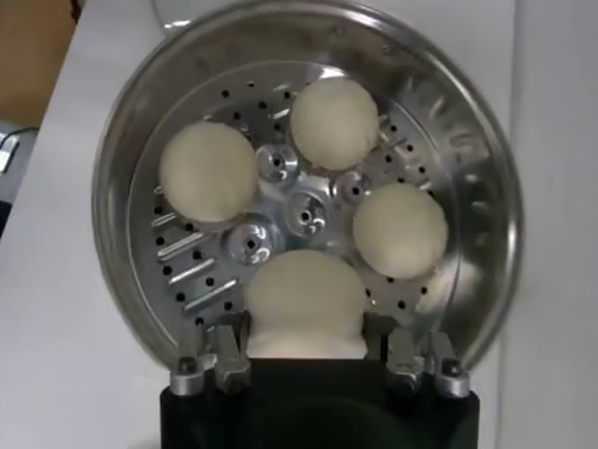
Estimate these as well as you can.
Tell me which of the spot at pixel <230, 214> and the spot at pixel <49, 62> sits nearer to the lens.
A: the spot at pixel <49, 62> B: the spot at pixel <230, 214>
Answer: B: the spot at pixel <230, 214>
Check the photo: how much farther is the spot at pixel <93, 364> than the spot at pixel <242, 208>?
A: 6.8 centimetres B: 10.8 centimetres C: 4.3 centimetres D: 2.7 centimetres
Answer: B: 10.8 centimetres
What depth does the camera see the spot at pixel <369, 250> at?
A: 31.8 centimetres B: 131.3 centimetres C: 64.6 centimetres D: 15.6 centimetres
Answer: A: 31.8 centimetres
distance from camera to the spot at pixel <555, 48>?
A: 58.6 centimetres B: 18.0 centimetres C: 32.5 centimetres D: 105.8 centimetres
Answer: A: 58.6 centimetres
